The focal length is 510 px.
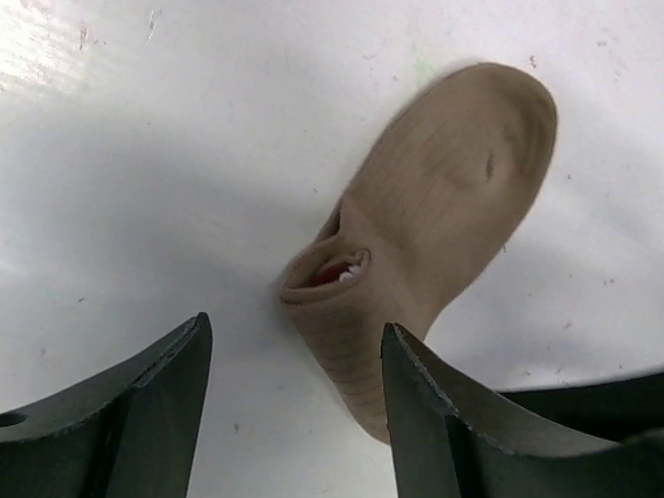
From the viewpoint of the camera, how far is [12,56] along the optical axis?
0.14 metres

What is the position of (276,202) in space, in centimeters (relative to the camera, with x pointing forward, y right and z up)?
(19.0, -2.1, 1.7)

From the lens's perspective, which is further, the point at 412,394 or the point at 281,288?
the point at 281,288

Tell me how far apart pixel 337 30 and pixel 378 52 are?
0.02 m

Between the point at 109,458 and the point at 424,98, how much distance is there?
0.589 ft

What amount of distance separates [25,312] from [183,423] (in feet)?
0.25

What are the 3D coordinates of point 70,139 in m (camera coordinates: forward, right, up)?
(0.153, -0.079, 0.033)

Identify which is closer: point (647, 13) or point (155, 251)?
point (155, 251)

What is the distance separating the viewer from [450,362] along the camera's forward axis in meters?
0.26

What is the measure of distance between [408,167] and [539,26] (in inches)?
3.72

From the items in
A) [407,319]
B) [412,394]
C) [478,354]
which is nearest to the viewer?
[412,394]

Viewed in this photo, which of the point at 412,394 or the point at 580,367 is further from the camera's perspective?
the point at 580,367

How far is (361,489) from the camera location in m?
0.24

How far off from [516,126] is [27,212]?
7.58 inches

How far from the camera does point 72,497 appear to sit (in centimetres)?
6.4

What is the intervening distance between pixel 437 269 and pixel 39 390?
0.16 metres

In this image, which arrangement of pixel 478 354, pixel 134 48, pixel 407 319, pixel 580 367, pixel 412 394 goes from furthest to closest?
pixel 580 367 > pixel 478 354 > pixel 407 319 > pixel 134 48 > pixel 412 394

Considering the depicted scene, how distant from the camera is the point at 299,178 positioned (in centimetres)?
19.3

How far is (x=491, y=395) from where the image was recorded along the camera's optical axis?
0.09 meters

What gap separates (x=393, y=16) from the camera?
0.20 meters

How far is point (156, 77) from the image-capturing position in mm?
161

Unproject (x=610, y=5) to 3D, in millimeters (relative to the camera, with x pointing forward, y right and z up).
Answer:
(253, 135, 118)

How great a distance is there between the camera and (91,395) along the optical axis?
0.279ft
